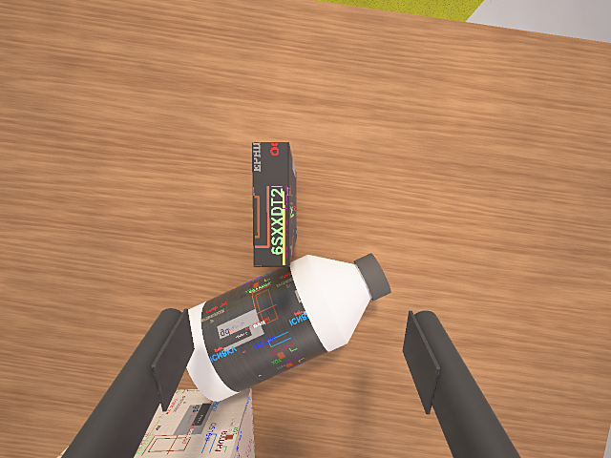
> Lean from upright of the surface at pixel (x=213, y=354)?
about 79 deg
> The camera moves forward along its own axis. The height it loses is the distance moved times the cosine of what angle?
about 4 deg
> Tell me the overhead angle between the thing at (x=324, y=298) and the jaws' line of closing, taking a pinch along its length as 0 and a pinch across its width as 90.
about 25 deg
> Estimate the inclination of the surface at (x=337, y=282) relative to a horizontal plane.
about 46 deg
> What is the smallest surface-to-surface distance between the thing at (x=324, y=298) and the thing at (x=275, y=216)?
about 11 mm
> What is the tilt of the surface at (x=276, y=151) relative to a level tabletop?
about 0 deg
